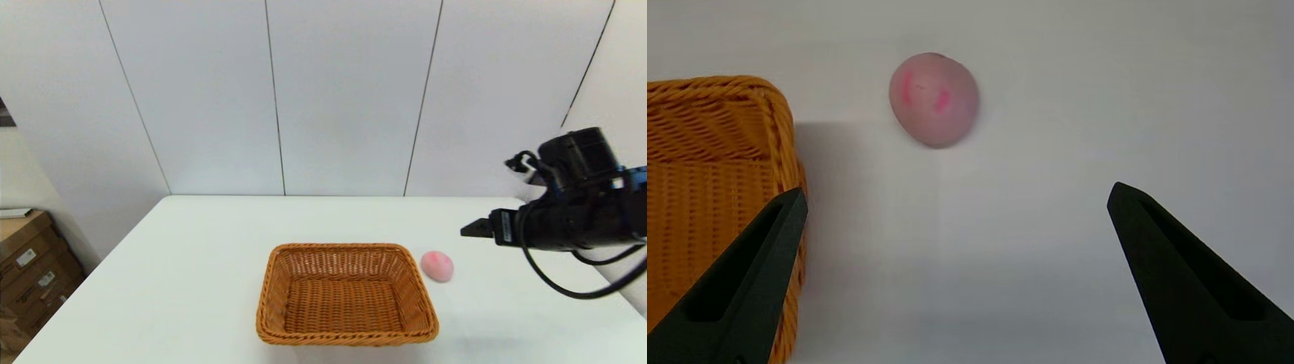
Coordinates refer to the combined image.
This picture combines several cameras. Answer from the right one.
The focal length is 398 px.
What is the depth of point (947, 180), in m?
0.325
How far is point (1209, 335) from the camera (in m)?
0.079
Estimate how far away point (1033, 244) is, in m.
0.314
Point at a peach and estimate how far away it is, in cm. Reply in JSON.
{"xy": [934, 99], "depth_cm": 28.6}
